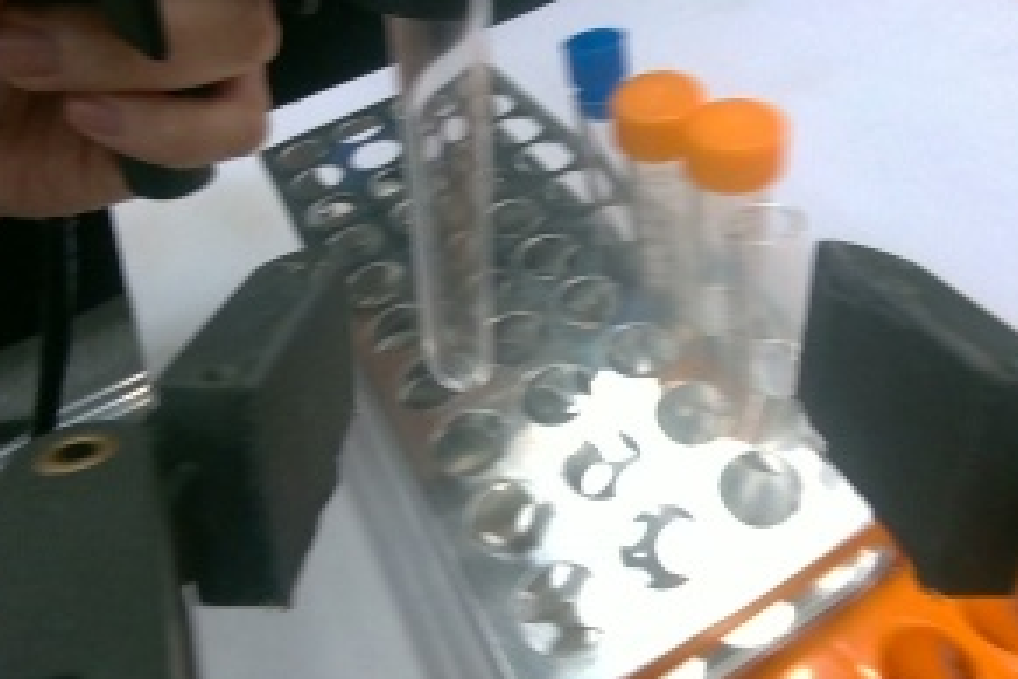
What's the actual width across the orange-capped tube seen at (694, 148)? Tell me briefly. Answer: Maybe 20 millimetres.
How far away does the metal tube rack seen at (571, 463) sit from the point where this was shot? Answer in a sentence. Answer: The depth is 167 millimetres.
